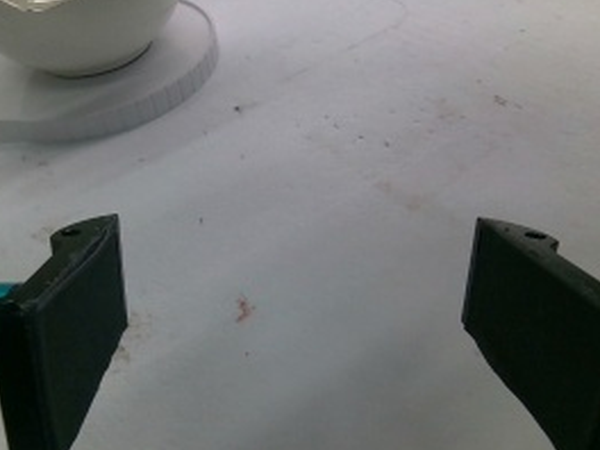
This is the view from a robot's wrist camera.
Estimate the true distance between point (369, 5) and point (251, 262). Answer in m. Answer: It comes to 0.258 m.
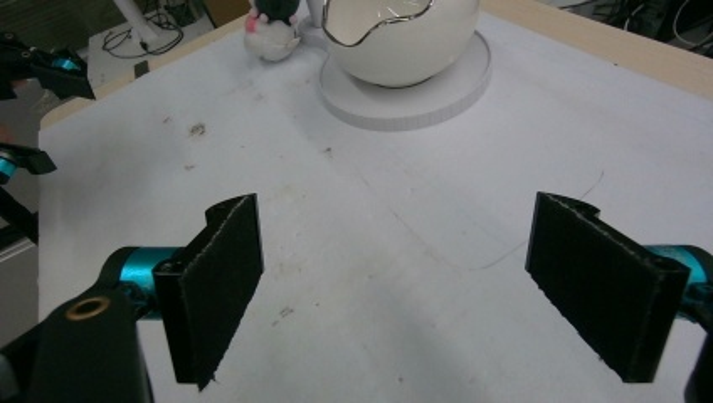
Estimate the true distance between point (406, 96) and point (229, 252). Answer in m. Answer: It comes to 0.264 m.
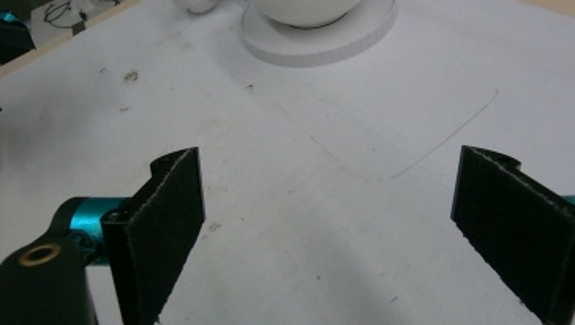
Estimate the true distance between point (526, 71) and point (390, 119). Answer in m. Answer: It comes to 0.109 m.
